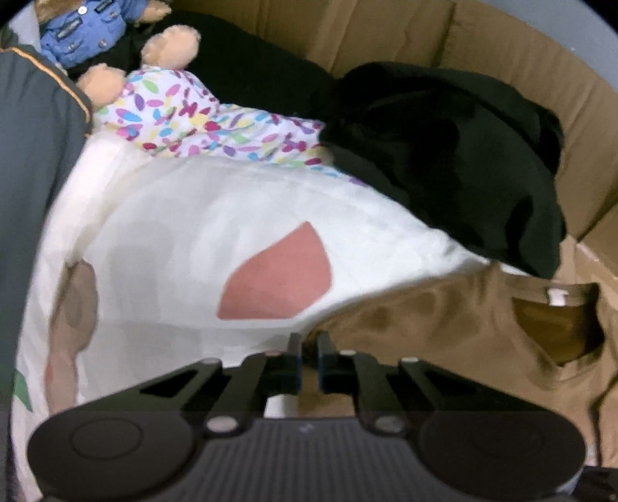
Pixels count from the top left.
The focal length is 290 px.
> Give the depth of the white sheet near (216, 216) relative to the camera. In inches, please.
7.5 inches
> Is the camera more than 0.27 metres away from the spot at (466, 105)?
no
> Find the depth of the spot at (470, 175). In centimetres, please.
19.4 centimetres
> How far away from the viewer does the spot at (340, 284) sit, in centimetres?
19.1 centimetres
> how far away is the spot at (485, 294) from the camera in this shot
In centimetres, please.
20.7 centimetres
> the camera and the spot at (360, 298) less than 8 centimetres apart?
no
